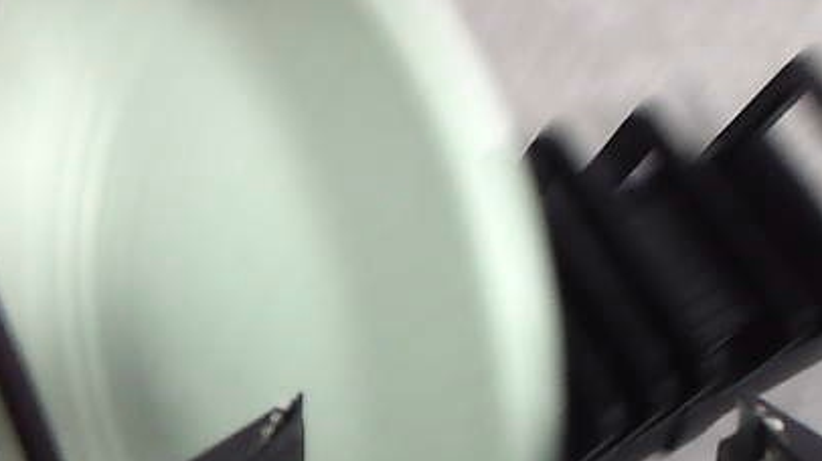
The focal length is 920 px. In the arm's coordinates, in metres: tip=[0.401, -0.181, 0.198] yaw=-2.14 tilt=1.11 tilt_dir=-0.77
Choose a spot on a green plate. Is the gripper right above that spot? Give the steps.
Green plate: at (243, 223)
Where the gripper would land: (499, 456)
Gap right in the picture: about -0.044 m
Gap up in the picture: about 0.075 m
Picture right, in the arm's axes = (cos(yaw), sin(yaw)) = (cos(-2.14), sin(-2.14)) = (-0.539, -0.842)
Picture up, in the arm's axes = (-sin(yaw), cos(yaw)) = (0.842, -0.539)
Move = gap right * picture right + gap up * picture up = -0.044 * (-0.539, -0.842) + 0.075 * (0.842, -0.539) = (0.087, -0.003) m
New position = tip + move = (0.401, -0.181) + (0.087, -0.003) = (0.488, -0.184) m
Distance to move = sqrt(0.087^2 + (-0.003)^2) = 0.087 m
Lined up (within 0.02 m)? 0.087 >= 0.02, so no
